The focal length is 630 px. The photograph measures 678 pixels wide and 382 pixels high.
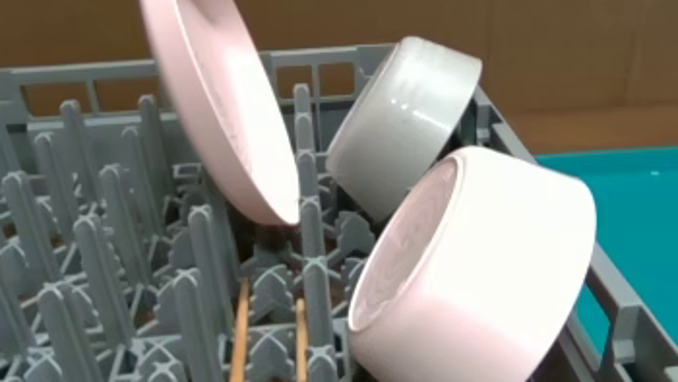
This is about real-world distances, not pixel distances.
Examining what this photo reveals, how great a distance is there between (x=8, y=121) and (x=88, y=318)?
0.735 ft

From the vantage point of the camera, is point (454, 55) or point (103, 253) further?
point (454, 55)

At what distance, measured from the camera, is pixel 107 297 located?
31.7 cm

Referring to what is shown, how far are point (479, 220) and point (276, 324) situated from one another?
184 millimetres

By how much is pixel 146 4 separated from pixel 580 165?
0.350 meters

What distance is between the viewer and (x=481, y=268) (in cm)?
20.4

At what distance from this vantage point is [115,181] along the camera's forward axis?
1.151ft

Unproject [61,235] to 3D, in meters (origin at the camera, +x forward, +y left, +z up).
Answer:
(0.433, 0.186, -0.030)

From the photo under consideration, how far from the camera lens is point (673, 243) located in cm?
40.5

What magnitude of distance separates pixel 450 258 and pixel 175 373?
0.100m

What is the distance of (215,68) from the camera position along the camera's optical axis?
0.420 metres

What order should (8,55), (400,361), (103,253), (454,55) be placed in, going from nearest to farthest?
(400,361) < (103,253) < (454,55) < (8,55)

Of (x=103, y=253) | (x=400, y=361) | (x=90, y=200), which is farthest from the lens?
(x=90, y=200)

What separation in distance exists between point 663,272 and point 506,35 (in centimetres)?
28.0

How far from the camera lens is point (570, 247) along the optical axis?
206mm

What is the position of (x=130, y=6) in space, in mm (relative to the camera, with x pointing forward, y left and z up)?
(545, 174, 155)

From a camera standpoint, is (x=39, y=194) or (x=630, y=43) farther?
(x=630, y=43)

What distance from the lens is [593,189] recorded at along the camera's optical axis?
0.474 meters

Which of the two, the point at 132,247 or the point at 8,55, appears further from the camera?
the point at 8,55

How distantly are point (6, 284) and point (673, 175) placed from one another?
0.465m

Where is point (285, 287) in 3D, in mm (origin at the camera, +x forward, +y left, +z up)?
(350, 29, -54)

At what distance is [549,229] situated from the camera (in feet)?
0.686

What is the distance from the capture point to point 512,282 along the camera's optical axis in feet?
0.661
